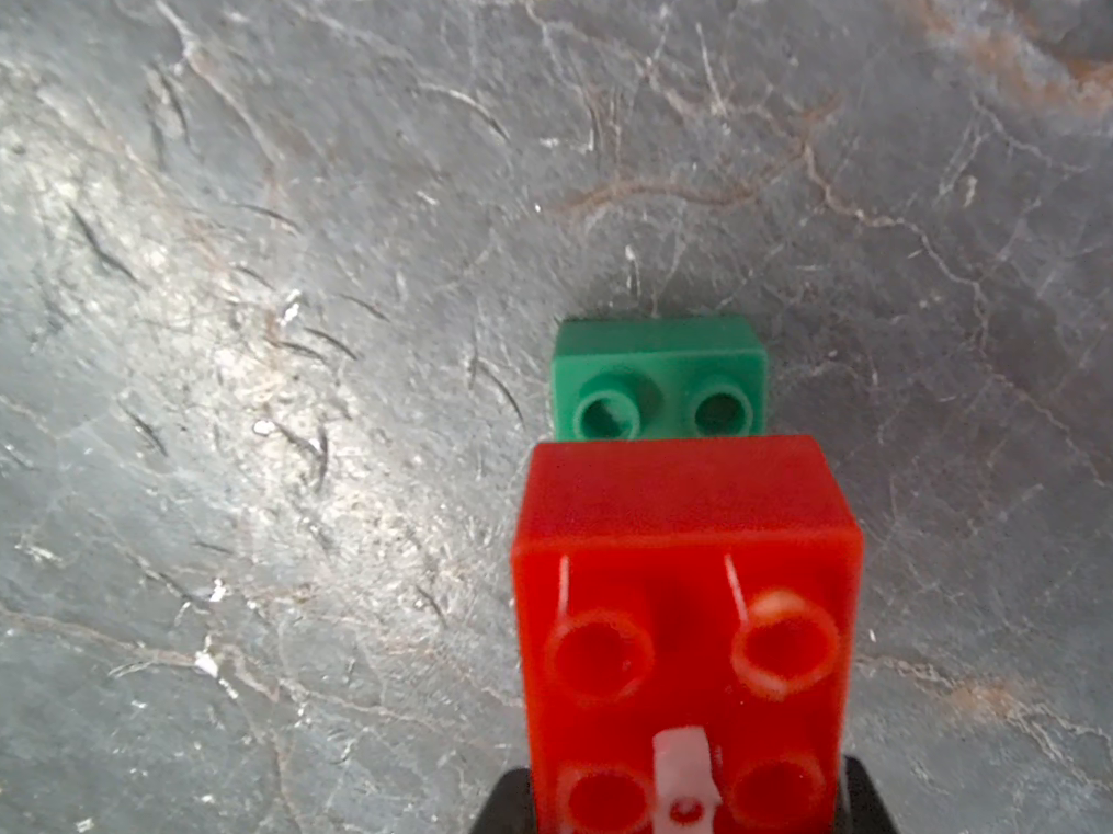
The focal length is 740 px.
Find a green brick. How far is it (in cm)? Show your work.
Position in the image: (646, 377)
Edge pixels: (552, 381), (765, 376)
Apparent span = √((765 − 552)² + (381 − 376)²) = 213 px
Actual span ≈ 3.1 cm
Distance = focal length × actual span / apparent span = 740 × 3.1 / 213 = 10.8 cm
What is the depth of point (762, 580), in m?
0.070
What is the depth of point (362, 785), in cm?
15.3
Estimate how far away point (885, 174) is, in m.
0.120
